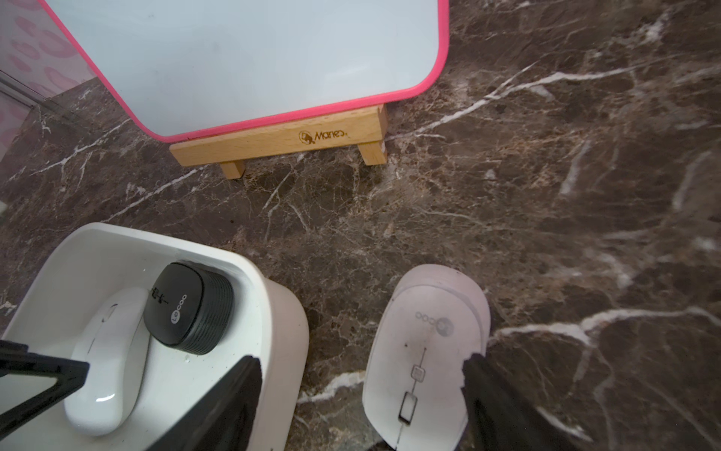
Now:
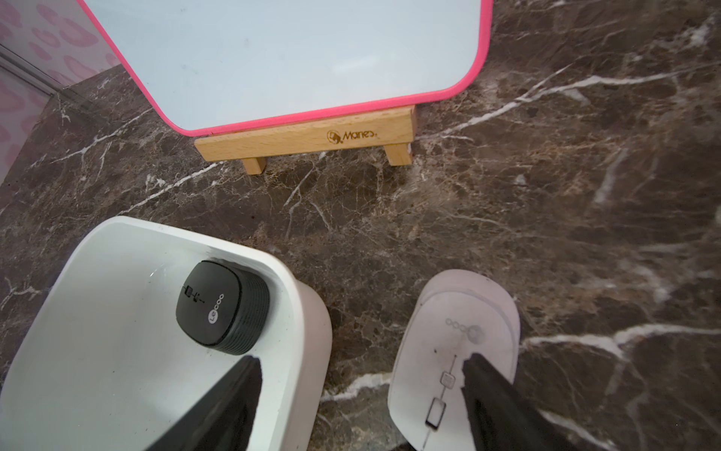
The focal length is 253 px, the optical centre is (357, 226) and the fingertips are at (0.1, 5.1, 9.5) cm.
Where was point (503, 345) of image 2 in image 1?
[472, 336]
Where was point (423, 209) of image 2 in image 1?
[398, 207]
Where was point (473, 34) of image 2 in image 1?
[432, 34]
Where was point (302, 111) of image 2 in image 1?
[274, 113]
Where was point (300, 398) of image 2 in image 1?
[269, 400]
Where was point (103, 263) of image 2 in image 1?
[75, 271]
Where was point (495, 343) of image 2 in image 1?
[464, 334]
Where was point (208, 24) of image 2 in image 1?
[176, 29]
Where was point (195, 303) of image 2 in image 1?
[160, 304]
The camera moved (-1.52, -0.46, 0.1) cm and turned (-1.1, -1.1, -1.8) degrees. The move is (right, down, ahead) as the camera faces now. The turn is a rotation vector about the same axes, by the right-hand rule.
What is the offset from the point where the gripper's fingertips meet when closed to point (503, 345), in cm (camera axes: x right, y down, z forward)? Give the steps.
Same point in image 1: (472, 336)
Lens distortion: small
Without the rotation = (472, 336) rotated by (1.1, 1.1, 1.8) degrees = (473, 335)
Shift in x = 473 - 503 = -30 px
Pixels from centre = 473 - 357 = 116 px
Depth = (focal length * move right - pixels from centre * move ahead) / shift = (253 * (-1.52) - 116 * 0.1) / (-30) = (-384.56 - 11.6) / (-30) = -396.16 / (-30) = 13.2 cm
Right of the camera: about 7.7 cm
Down from the camera: about 5.8 cm
Offset = (right, down, depth) - fingertips = (7.7, 5.8, 13.2) - (0.1, 5.1, 9.5) = (7.6, 0.7, 3.7) cm
Between the fingers? no
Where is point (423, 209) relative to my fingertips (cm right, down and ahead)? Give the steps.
Same point in image 1: (398, 207)
Lens distortion: small
Without the rotation = (398, 207) rotated by (1.1, 1.1, 1.8) degrees = (404, 203)
Shift in x = 404 - 423 = -19 px
Pixels from centre = 404 - 357 = 47 px
Depth = (focal length * move right - pixels from centre * move ahead) / shift = (253 * (-1.52) - 47 * 0.1) / (-19) = (-384.56 - 4.7) / (-19) = -389.26 / (-19) = 20.5 cm
Right of the camera = (x - centre x) * depth / focal length = (423 - 357) * 20.5 / 253 = 5.3 cm
Down from the camera = (y - centre y) * depth / focal length = (209 - 226) * 20.5 / 253 = -1.4 cm
Offset = (right, down, depth) - fingertips = (5.3, -1.4, 20.5) - (0.1, 5.1, 9.5) = (5.2, -6.5, 11.0) cm
Between the fingers? no
